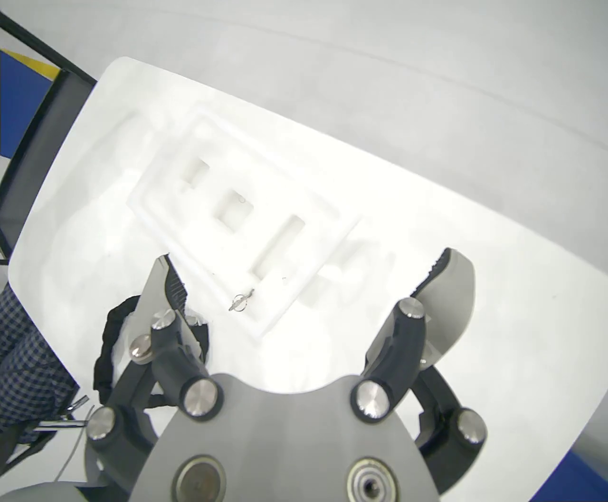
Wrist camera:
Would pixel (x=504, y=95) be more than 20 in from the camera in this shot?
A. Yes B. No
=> A. Yes
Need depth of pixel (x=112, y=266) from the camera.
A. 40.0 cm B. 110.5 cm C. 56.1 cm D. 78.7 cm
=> A. 40.0 cm
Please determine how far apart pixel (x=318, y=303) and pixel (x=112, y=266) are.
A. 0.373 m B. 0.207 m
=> A. 0.373 m
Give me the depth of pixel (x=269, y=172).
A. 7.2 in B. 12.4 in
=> B. 12.4 in
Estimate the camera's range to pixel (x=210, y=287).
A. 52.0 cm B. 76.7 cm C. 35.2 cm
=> C. 35.2 cm
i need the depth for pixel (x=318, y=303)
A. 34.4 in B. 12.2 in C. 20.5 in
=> B. 12.2 in
